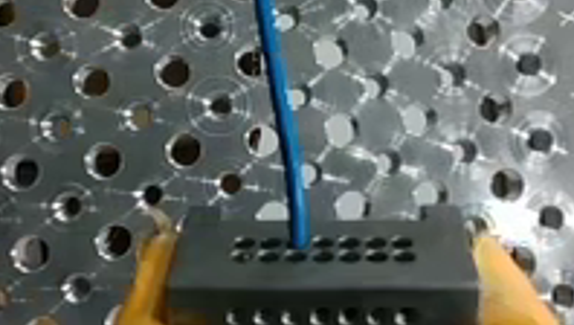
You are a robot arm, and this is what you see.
<question>What margin of depth does pixel x=343, y=166 have over the connector at x=323, y=277?
[1] 0.357 m
[2] 0.198 m
[3] 0.643 m
[4] 0.110 m</question>
<answer>4</answer>
<question>From where this photo was taken, how far away is pixel x=82, y=4?
[1] 0.107 m
[2] 0.053 m
[3] 0.219 m</question>
<answer>3</answer>
<question>Work out how far pixel x=268, y=100 is from the camera's viewpoint.
[1] 0.112 m
[2] 0.428 m
[3] 0.219 m</question>
<answer>3</answer>
